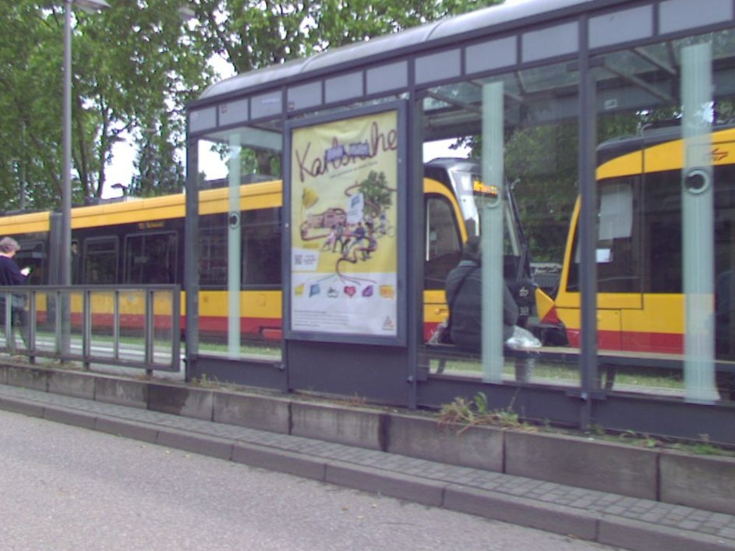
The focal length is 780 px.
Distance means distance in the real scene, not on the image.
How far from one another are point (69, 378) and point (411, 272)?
4.77 m

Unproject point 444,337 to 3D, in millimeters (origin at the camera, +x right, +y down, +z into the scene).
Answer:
(591, 459, 6029)

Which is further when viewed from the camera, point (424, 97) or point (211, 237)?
point (211, 237)

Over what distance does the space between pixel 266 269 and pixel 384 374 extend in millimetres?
10773

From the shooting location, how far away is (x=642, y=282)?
35.2 ft

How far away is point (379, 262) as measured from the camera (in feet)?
20.0

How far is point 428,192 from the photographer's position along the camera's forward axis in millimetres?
6130

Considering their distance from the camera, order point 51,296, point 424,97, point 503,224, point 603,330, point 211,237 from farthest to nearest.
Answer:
point 211,237
point 51,296
point 424,97
point 503,224
point 603,330

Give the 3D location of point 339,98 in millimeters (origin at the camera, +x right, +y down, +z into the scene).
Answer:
(-233, -1427, 6427)

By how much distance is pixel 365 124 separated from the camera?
244 inches

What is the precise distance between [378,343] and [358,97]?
6.39 ft

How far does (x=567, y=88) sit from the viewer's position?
6.94 meters

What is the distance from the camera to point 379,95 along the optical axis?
19.9ft

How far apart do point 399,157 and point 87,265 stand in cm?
1531

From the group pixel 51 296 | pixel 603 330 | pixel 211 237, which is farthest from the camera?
pixel 211 237

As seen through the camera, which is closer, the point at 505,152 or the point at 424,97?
the point at 505,152

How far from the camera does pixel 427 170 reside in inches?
239

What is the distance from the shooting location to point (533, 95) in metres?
7.28

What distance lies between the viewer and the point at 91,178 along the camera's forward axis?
120ft

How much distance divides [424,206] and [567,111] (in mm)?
1988

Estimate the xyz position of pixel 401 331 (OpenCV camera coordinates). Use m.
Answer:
(0.25, 0.41, 5.88)

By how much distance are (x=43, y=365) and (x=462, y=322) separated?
232 inches

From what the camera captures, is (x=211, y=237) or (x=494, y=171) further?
(x=211, y=237)
